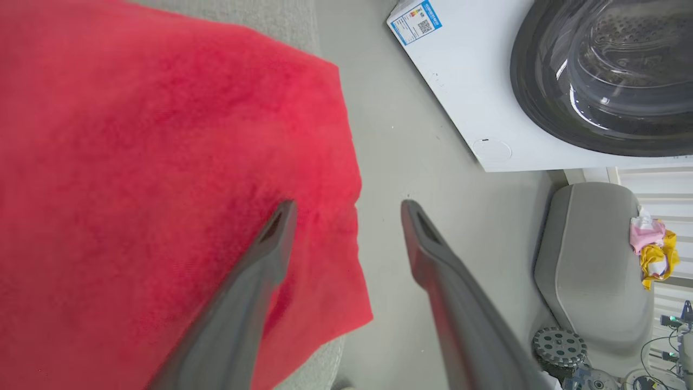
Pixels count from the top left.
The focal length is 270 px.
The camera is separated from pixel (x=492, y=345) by 5.8 cm.
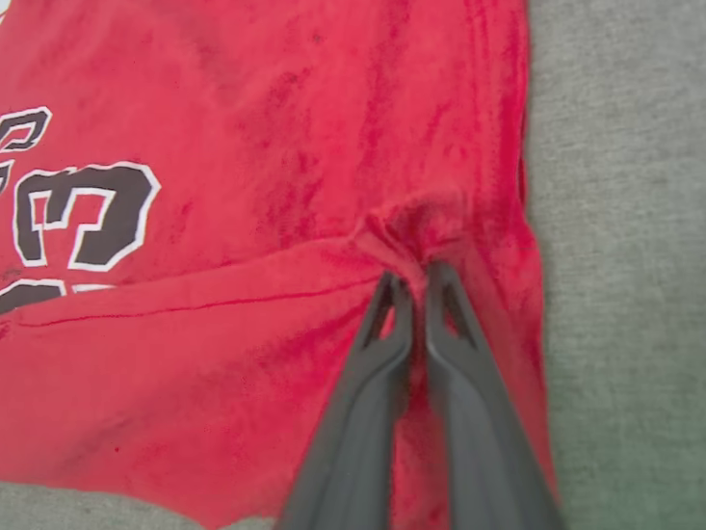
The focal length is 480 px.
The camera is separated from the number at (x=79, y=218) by 19.1 cm.
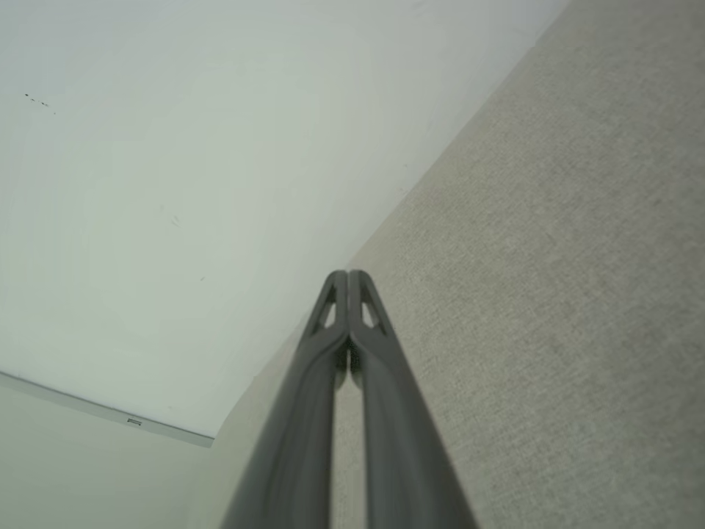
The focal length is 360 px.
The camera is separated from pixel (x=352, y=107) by 53.9 cm.
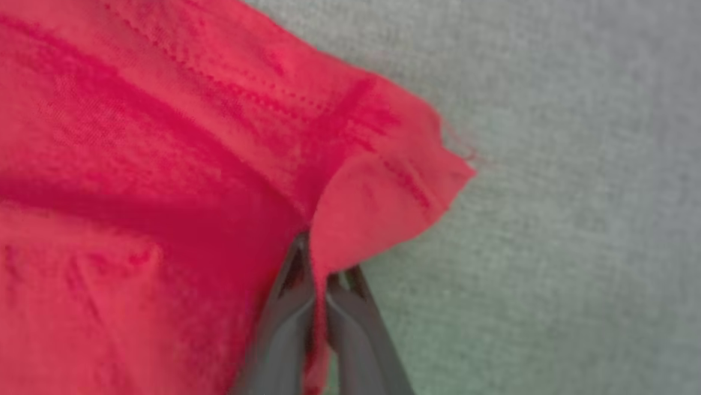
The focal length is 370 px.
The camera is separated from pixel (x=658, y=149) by 11.1 cm.
